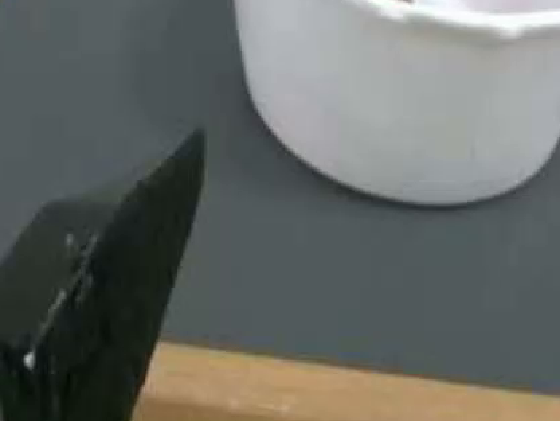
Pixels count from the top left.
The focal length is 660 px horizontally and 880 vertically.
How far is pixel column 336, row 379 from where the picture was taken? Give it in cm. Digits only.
26.4
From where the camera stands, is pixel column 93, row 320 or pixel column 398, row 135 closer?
pixel column 93, row 320
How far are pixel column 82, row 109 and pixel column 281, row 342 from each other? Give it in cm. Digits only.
16.1
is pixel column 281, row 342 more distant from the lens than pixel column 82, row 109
nope
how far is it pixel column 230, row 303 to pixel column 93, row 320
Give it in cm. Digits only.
19.4
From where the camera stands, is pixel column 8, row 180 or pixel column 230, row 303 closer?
pixel column 230, row 303
